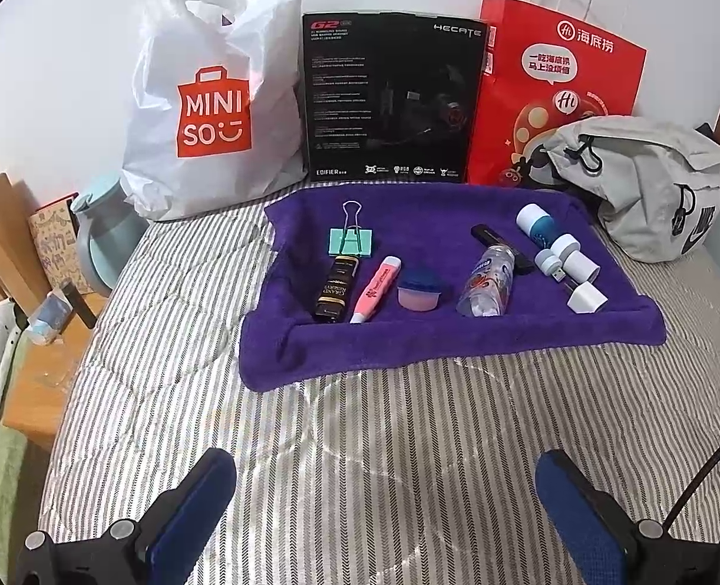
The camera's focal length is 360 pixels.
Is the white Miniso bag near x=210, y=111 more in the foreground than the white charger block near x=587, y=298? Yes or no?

no

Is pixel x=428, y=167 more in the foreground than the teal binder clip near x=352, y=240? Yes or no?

no

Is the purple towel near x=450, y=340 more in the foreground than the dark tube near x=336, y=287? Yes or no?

yes

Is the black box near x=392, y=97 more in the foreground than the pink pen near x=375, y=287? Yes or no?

no

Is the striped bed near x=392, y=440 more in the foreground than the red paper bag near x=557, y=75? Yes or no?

yes

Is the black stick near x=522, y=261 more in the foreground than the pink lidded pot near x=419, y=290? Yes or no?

no

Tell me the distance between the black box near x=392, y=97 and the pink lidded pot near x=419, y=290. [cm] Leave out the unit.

26.3

